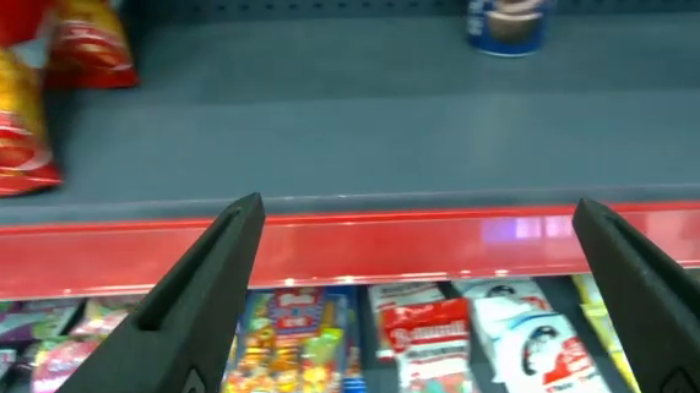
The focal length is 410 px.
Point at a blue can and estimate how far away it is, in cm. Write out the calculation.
Pixel: (505, 26)
Edges: (467, 28), (544, 28)
Span in the image = 544 - 467 = 77 px
Physical span ~ 6.4 cm
Depth = focal length * physical span / span in the image = 410 * 6.4 / 77 = 34.1 cm
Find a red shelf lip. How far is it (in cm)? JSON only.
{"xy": [374, 246], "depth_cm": 21.1}
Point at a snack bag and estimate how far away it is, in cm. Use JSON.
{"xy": [426, 328], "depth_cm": 56.7}
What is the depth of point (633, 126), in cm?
26.7
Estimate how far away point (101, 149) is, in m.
0.251
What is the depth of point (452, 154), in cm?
24.3
